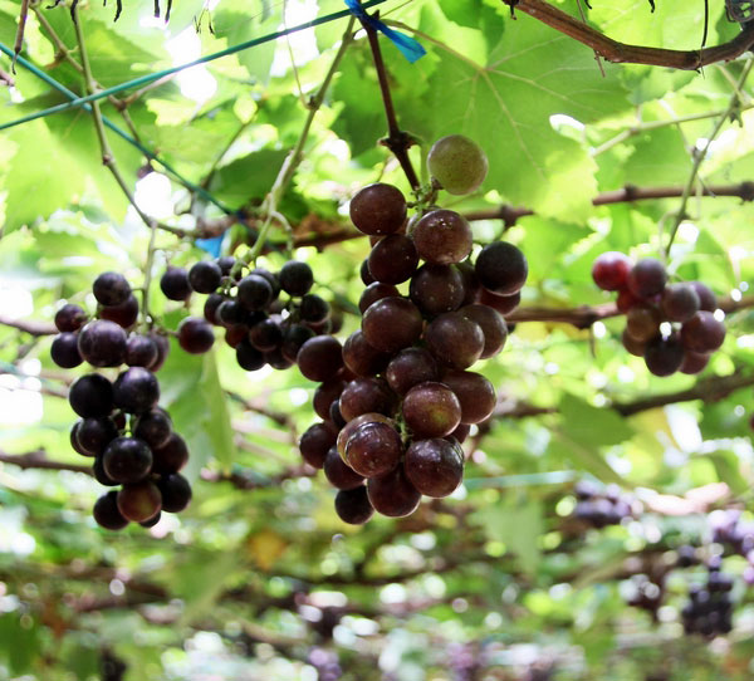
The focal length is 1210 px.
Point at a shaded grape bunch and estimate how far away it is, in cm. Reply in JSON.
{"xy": [407, 359], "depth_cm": 43.5}
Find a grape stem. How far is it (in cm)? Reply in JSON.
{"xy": [113, 166], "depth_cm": 58.6}
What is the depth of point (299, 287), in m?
0.544
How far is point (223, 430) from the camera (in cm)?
68.7
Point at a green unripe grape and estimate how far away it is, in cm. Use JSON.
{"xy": [458, 163], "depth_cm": 46.7}
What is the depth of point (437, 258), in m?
0.447
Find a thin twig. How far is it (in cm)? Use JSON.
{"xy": [297, 150], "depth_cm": 58.1}
